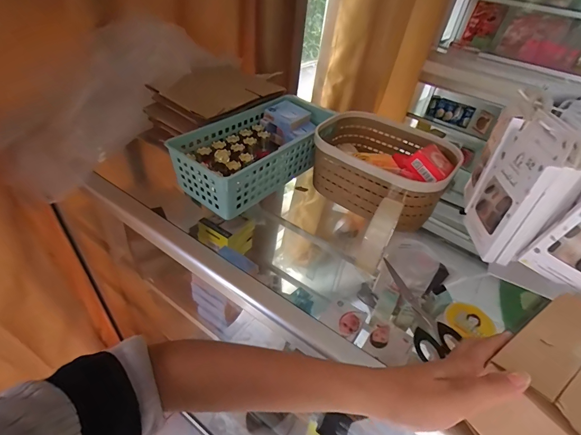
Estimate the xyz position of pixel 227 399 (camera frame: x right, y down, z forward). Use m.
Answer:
(-0.055, 0.157, 0.281)

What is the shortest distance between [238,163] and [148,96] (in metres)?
0.240

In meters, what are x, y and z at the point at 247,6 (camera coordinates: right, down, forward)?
(-0.100, -0.489, 0.755)

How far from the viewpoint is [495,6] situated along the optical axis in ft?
5.096

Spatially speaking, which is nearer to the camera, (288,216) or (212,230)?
(212,230)

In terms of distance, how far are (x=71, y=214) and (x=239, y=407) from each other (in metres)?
0.709

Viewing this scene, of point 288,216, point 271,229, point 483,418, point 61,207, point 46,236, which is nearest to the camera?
point 483,418

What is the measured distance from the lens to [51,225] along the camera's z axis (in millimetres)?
653

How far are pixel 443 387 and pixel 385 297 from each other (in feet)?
1.214

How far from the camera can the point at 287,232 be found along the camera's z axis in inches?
75.51

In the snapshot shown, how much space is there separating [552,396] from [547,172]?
6.92 inches

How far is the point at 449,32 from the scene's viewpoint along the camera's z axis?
1637mm

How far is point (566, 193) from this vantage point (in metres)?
0.296

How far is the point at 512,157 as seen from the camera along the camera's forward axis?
321mm

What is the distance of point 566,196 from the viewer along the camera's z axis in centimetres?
29.9

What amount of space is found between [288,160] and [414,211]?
0.687ft

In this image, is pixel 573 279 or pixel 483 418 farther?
pixel 573 279

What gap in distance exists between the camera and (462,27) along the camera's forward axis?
5.354 feet

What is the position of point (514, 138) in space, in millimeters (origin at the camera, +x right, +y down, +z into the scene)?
(222, -78, 322)

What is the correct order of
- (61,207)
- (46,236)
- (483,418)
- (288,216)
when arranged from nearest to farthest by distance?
(483,418)
(46,236)
(61,207)
(288,216)

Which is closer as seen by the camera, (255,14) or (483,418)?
(483,418)

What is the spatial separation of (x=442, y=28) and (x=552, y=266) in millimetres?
1595

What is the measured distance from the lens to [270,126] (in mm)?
605
